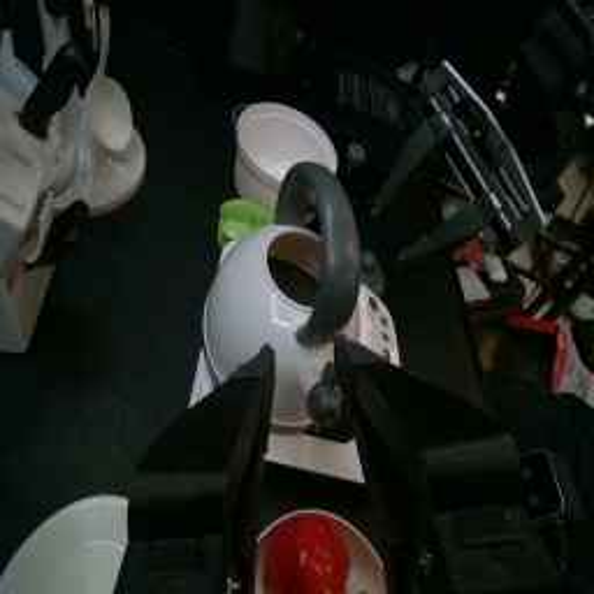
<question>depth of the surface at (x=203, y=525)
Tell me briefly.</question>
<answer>Estimated at 6.9 cm.</answer>
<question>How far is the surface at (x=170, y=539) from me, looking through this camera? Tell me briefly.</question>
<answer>The camera is 6.9 cm from the surface at (x=170, y=539).</answer>
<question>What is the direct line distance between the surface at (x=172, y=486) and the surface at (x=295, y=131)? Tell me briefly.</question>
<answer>44.4 cm</answer>
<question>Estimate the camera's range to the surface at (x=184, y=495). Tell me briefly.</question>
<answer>Close to 7.0 cm.</answer>
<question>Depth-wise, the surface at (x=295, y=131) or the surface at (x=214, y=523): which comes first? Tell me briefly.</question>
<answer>The surface at (x=214, y=523) is closer.</answer>
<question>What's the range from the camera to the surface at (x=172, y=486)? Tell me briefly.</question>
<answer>That's 7.0 cm.</answer>
